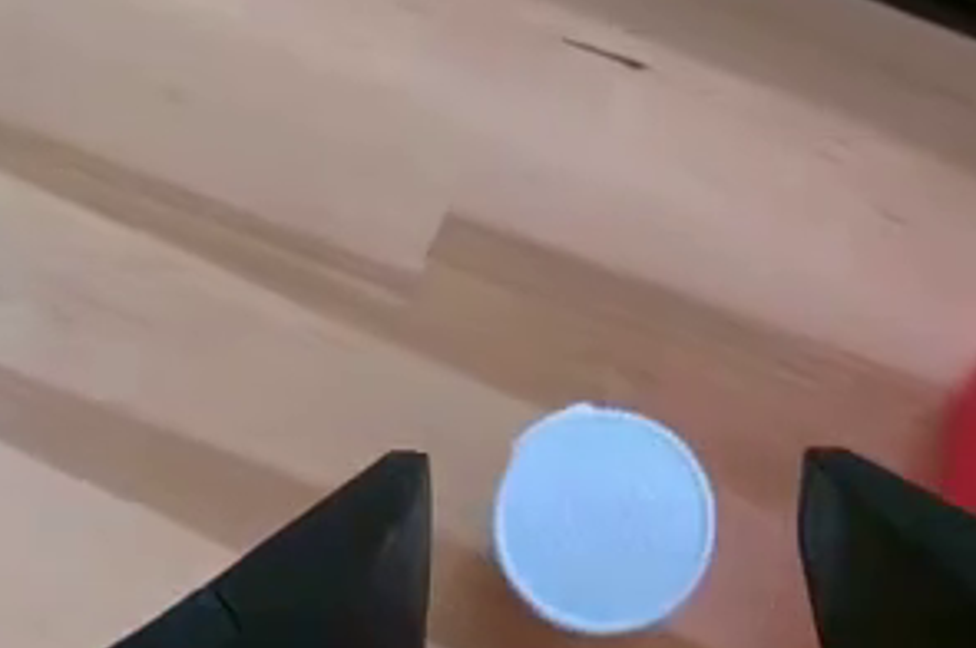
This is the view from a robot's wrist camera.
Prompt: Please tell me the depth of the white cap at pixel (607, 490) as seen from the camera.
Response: approximately 0.125 m

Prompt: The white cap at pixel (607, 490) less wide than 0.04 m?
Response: yep

